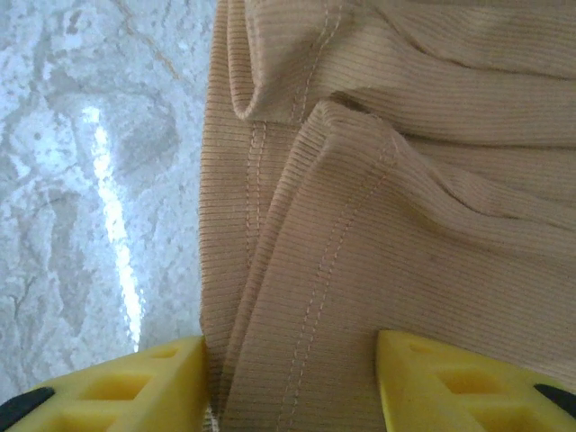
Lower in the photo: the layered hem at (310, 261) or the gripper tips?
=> The gripper tips.
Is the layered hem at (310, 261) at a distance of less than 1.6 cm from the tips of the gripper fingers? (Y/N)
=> N.
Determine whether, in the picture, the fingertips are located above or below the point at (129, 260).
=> Below.
